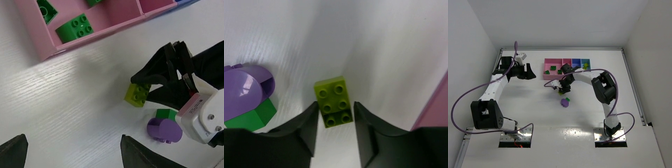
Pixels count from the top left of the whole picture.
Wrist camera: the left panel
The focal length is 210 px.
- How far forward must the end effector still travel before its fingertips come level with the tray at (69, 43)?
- Estimated 14 cm.
